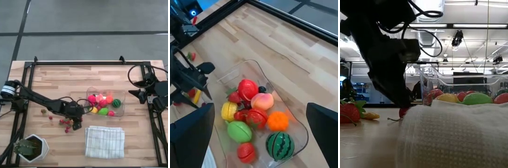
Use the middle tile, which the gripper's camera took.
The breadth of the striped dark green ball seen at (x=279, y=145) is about 6 cm.
